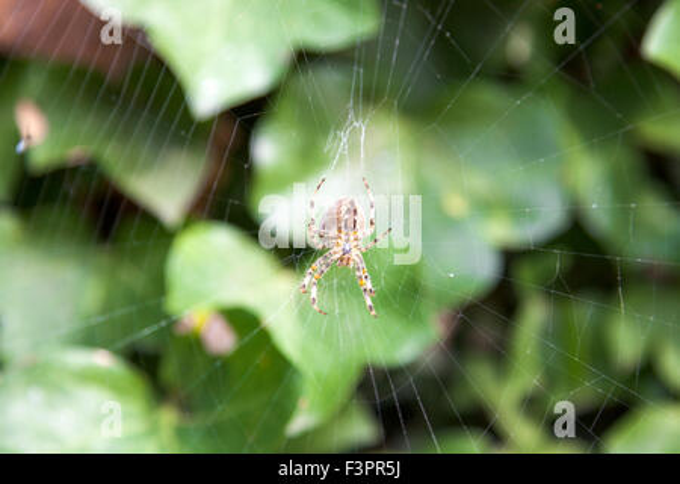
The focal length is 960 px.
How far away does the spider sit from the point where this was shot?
The camera is separated from the spider by 22 cm.
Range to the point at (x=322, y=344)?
The distance between the lens and the point at (x=322, y=344) is 16 cm.
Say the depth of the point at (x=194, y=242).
The camera is separated from the point at (x=194, y=242) by 16 cm.
